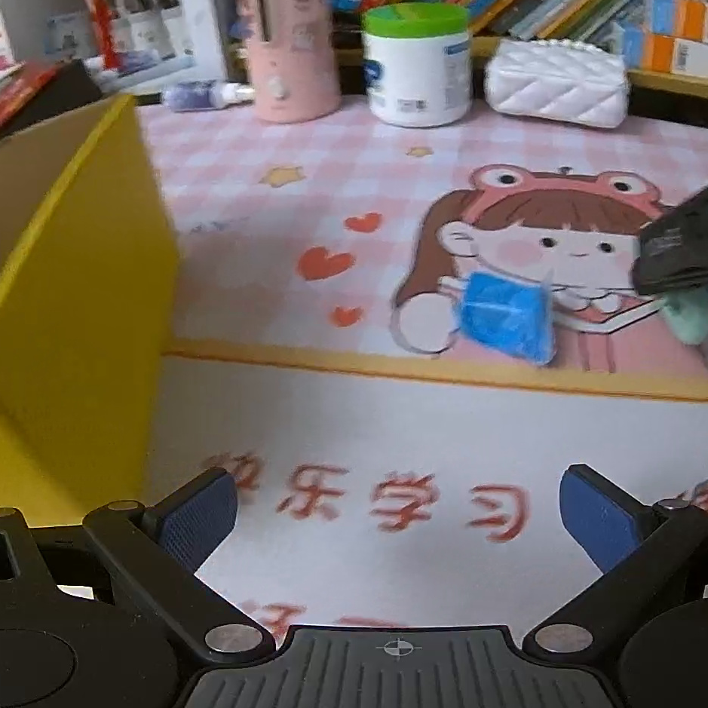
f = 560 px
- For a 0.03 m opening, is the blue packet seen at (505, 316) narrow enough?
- nope
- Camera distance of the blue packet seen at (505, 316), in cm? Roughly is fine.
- That's 26 cm.
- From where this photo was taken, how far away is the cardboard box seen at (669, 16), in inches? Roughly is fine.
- It's about 17 in away.
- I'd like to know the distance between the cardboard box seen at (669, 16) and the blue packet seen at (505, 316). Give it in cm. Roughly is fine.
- Roughly 41 cm.
